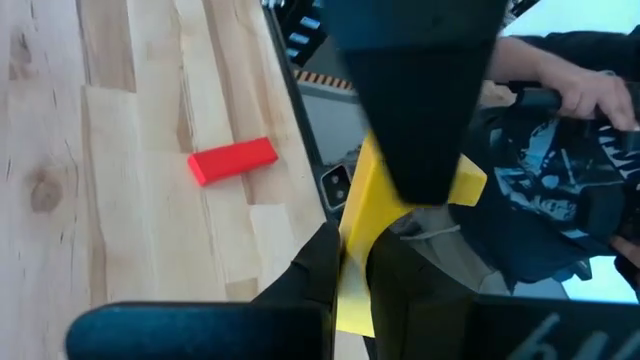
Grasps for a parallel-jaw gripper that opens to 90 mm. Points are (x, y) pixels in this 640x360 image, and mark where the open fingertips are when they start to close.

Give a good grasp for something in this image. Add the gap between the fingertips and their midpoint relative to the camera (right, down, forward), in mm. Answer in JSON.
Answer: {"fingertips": [[223, 141], [245, 183]], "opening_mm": 51, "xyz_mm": [-91, -22, 335]}

